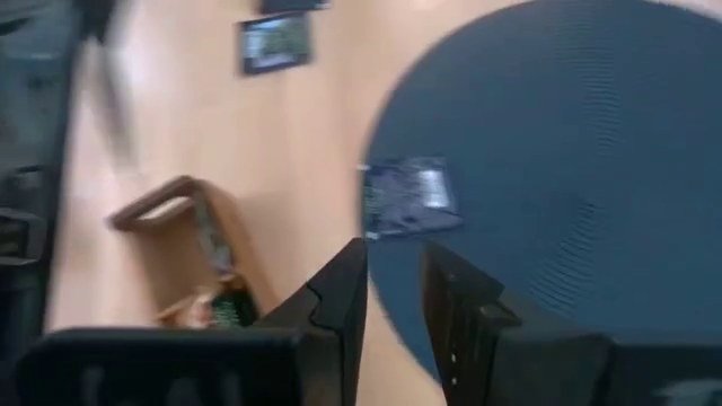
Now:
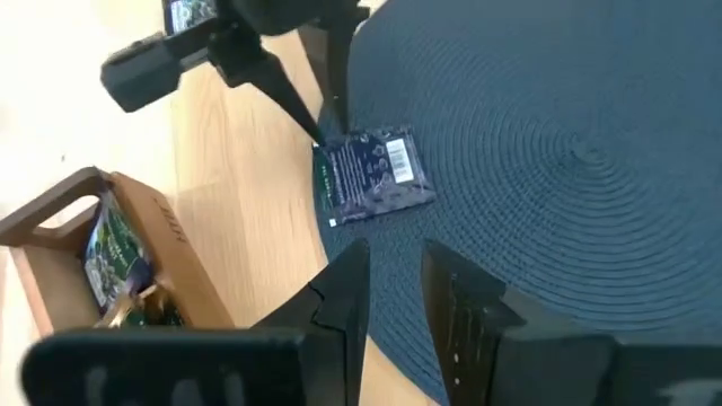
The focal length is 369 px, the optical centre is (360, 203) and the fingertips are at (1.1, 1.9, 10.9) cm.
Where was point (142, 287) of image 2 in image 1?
[222, 273]
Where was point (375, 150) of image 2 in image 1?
[409, 177]
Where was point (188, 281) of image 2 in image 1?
[255, 271]
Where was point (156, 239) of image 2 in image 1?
[232, 236]
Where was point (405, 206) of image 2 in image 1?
[434, 228]
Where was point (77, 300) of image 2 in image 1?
[167, 278]
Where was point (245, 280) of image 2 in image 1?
[300, 276]
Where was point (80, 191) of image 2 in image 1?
[175, 193]
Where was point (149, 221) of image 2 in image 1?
[227, 222]
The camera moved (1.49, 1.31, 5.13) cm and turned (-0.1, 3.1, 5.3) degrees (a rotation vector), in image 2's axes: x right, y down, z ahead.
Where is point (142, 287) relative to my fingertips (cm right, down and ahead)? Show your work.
Same point in image 1: (222, 273)
Lens distortion: small
With the camera's turn undone = (222, 273) rotated by (0.1, -3.1, -5.3) degrees = (206, 287)
Shift in x = 206 - 142 = 64 px
Pixels from centre = 206 - 360 = -154 px
Depth = (focal length · move right - pixels from centre · move ahead) / shift = (369 · 1.49 - (-154) · 5.13) / 64 = (549.81 - (-790.02)) / 64 = 1339.83 / 64 = 20.9 cm
Right of the camera ≈ -12.5 cm
Down from the camera ≈ 4.8 cm
Offset = (right, down, depth) - fingertips = (-12.5, 4.8, 20.9) - (1.1, 1.9, 10.9) = (-13.6, 2.9, 10.0) cm
Would closing now pinch that exact spot? no
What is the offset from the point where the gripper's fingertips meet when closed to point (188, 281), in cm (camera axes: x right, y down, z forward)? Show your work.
Same point in image 1: (255, 271)
Lens distortion: small
With the camera's turn undone = (255, 271) rotated by (0.1, -3.1, -5.3) degrees = (240, 282)
Shift in x = 240 - 188 = 52 px
Pixels from centre = 240 - 360 = -120 px
Depth = (focal length · move right - pixels from centre · move ahead) / shift = (369 · 1.49 - (-120) · 5.13) / 52 = (549.81 - (-615.6)) / 52 = 1165.41 / 52 = 22.4 cm
Right of the camera = (x - centre x) · depth / focal length = (188 - 360) · 22.4 / 369 = -10.4 cm
Down from the camera = (y - centre y) · depth / focal length = (281 - 203) · 22.4 / 369 = 4.7 cm
Offset = (right, down, depth) - fingertips = (-10.4, 4.7, 22.4) - (1.1, 1.9, 10.9) = (-11.5, 2.8, 11.5) cm
Would closing now pinch that exact spot? no
